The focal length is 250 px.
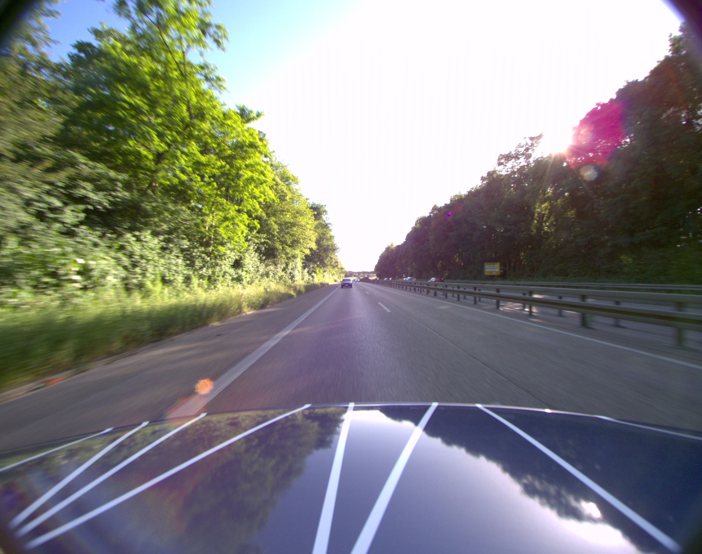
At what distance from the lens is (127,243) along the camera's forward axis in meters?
9.07

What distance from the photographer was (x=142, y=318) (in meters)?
6.39

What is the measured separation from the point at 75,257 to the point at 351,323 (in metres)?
8.68

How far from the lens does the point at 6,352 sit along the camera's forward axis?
3718 mm

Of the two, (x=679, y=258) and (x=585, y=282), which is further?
(x=585, y=282)

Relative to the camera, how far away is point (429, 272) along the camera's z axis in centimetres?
7595

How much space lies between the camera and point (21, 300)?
6121mm

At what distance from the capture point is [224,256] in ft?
49.1

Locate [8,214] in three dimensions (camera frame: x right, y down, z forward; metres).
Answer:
(-8.79, -1.66, 6.30)

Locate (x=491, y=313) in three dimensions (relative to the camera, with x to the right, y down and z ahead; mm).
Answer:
(5690, 1379, 10110)

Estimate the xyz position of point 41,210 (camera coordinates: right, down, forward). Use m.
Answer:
(-8.76, -1.94, 6.95)

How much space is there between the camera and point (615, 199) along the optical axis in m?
21.9

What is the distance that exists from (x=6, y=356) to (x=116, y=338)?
1471 mm

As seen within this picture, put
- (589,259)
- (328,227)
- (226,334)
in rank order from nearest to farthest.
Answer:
1. (226,334)
2. (589,259)
3. (328,227)

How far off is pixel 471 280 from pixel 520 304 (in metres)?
45.8

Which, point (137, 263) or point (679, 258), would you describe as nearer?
point (137, 263)

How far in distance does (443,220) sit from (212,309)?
4684 cm

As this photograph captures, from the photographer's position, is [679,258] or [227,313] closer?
[227,313]

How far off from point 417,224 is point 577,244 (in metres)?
50.9

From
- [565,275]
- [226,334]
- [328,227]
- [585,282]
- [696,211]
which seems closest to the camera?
[226,334]

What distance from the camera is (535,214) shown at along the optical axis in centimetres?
3102

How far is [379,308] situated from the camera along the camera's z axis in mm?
12714

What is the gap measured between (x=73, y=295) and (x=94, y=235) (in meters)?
2.29
